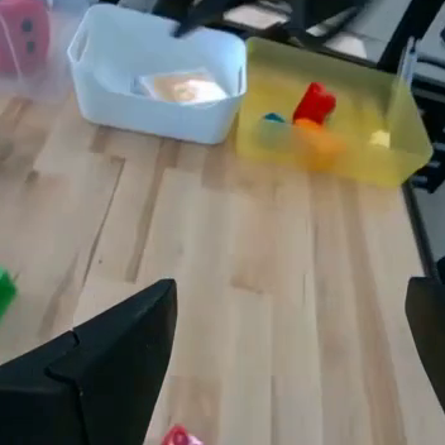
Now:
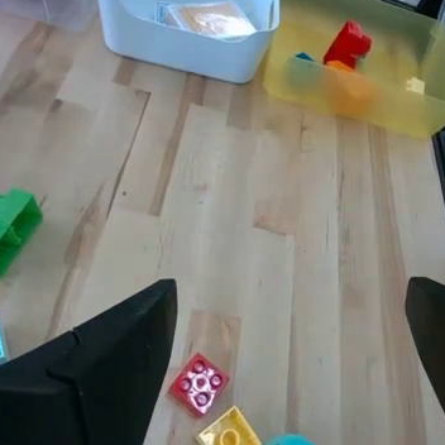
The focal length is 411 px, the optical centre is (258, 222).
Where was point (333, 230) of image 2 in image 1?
[309, 285]
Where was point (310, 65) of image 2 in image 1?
[279, 125]
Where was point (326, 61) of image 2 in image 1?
[295, 120]
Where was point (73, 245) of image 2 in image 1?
[48, 319]
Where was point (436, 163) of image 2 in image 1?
[407, 211]
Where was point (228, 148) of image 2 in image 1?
[202, 209]
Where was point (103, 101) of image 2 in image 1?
[78, 171]
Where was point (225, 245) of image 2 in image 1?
[203, 308]
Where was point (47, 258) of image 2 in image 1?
[21, 334]
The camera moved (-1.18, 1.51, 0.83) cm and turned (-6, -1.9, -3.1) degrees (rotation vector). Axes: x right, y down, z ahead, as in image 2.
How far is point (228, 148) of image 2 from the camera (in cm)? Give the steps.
Same point in image 1: (202, 209)
Lens distortion: small
With the camera's turn undone = (202, 209) rotated by (6, 1.9, 3.1) degrees = (217, 163)
Disparity in y = 163 - 148 = 15 px
Pixels from centre = 163 - 222 = -59 px
Depth = (focal length * move down - pixels from centre * move ahead) / disparity = (411 * 1.51 - (-59) * 0.83) / 15 = (620.61 - (-48.97)) / 15 = 669.58 / 15 = 44.6 cm
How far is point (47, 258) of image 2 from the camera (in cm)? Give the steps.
Same point in image 1: (21, 334)
Lens distortion: small
With the camera's turn undone = (21, 334) rotated by (6, 1.9, 3.1) degrees = (39, 275)
Disparity in y = 275 - 258 = 17 px
Pixels from centre = 275 - 222 = 53 px
Depth = (focal length * move down - pixels from centre * move ahead) / disparity = (411 * 1.51 - 53 * 0.83) / 17 = (620.61 - 43.99) / 17 = 576.62 / 17 = 33.9 cm
